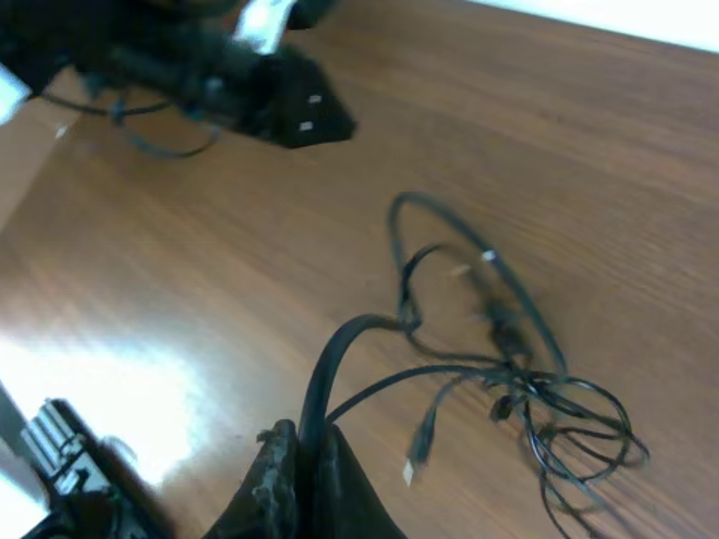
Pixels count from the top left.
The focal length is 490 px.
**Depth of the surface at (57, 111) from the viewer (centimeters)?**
In camera coordinates, the surface at (57, 111) has a depth of 81.7 centimeters.

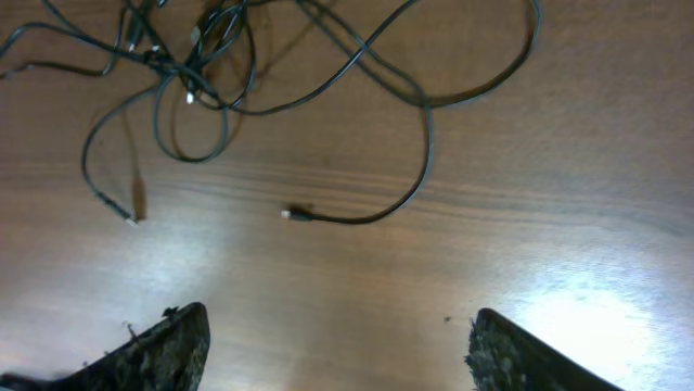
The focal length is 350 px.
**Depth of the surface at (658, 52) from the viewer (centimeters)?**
In camera coordinates, the surface at (658, 52) has a depth of 22.5 centimeters.

